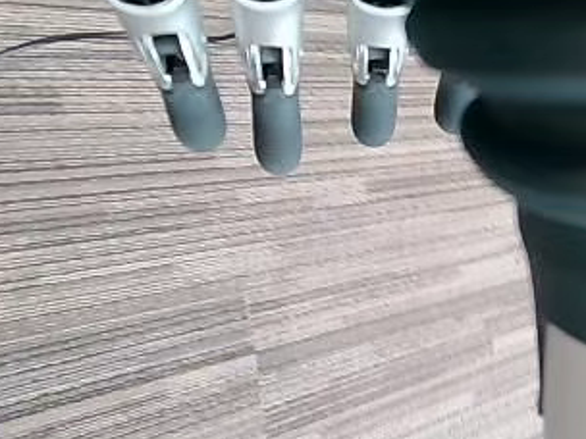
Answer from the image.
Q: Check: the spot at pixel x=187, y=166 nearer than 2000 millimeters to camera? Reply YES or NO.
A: YES
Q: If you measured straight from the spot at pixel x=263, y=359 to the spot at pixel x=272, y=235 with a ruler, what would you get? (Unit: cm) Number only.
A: 14.1
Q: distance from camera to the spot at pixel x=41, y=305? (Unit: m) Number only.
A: 0.580
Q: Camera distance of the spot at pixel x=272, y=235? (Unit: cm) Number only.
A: 67.6
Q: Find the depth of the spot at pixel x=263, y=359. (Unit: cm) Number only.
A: 66.0
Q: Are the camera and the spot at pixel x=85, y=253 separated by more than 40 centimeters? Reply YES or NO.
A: YES
